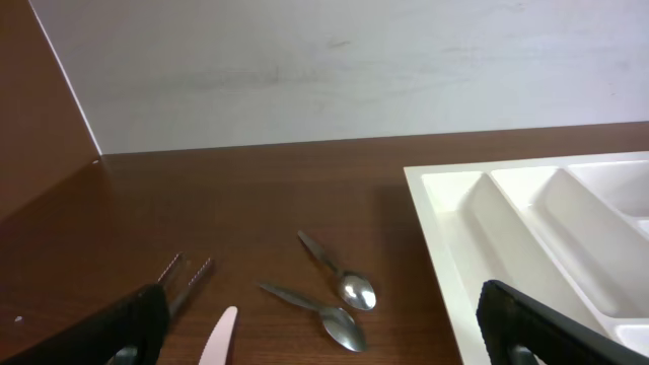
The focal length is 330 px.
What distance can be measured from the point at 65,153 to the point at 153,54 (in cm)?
24.5

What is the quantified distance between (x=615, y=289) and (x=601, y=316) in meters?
0.099

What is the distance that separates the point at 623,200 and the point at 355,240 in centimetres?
31.2

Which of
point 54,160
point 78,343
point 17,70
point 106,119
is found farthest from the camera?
point 106,119

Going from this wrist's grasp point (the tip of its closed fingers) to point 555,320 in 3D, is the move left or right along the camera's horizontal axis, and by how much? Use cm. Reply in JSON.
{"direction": "right", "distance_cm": 4.9}

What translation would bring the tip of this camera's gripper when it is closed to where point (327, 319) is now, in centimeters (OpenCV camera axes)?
(0.2, 8.0, 17.8)

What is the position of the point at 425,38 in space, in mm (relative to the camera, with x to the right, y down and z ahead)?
(159, -232, 523)

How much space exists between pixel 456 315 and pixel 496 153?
36.6 centimetres

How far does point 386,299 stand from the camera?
295 millimetres

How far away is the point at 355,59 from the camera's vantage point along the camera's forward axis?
0.548 meters

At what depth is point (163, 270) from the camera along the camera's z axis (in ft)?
1.178

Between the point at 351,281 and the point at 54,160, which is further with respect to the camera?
the point at 54,160

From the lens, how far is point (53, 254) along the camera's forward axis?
404mm

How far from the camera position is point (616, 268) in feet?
0.952

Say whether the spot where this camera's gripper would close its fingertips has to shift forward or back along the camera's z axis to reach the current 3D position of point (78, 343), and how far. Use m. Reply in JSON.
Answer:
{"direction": "back", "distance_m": 0.033}

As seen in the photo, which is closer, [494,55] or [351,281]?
[351,281]

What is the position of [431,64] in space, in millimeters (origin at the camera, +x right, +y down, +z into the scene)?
(175, -197, 542)

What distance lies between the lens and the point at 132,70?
22.97 inches

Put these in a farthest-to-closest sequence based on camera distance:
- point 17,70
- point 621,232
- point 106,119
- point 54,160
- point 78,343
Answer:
point 106,119, point 54,160, point 17,70, point 621,232, point 78,343

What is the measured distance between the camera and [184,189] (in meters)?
0.517

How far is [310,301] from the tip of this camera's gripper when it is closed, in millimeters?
220

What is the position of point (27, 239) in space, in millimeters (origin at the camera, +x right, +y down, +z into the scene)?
(-401, 76, 439)

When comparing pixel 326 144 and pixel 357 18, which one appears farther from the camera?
pixel 326 144

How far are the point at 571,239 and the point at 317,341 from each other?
0.913 ft

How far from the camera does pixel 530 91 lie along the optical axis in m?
0.549

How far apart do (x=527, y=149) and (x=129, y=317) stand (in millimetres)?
570

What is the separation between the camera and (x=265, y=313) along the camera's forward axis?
0.296m
